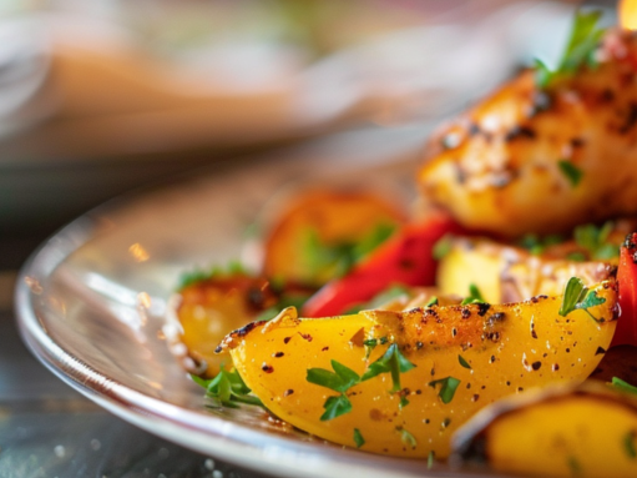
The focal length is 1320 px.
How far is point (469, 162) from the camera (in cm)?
32.0
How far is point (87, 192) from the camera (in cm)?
47.9
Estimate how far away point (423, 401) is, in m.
0.235
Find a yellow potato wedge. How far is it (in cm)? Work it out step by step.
Location: (418, 365)
Edge pixels: (248, 385), (608, 342)
Size in the image = √((608 - 248)² + (385 - 342)²) = 363 px
True size ≈ 6.5 cm
Distance from the camera = focal length × true size / size in the image = 1320 × 6.5 / 363 = 23.6 cm
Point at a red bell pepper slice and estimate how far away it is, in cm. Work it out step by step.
Location: (385, 268)
Edge pixels: (303, 317), (456, 225)
Size in the image = √((456 - 303)² + (317 - 225)²) = 179 px
True size ≈ 4.4 cm
Distance from the camera = focal length × true size / size in the image = 1320 × 4.4 / 179 = 32.4 cm
